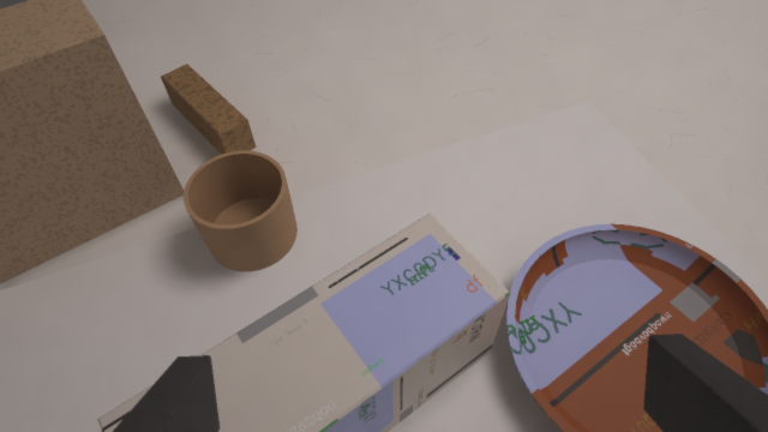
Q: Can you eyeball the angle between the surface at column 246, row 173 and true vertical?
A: 1°.
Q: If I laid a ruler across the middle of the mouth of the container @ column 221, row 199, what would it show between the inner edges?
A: 0.040 metres.
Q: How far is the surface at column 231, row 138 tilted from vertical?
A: 0°.
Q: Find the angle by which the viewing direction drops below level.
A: 53°.
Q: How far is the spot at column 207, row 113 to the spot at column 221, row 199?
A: 0.054 metres.
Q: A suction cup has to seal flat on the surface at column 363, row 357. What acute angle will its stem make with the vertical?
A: 0°.
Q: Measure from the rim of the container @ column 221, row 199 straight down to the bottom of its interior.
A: 0.032 metres.
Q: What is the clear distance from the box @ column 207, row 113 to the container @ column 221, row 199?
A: 0.030 metres.
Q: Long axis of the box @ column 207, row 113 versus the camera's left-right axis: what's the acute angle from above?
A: 48°.
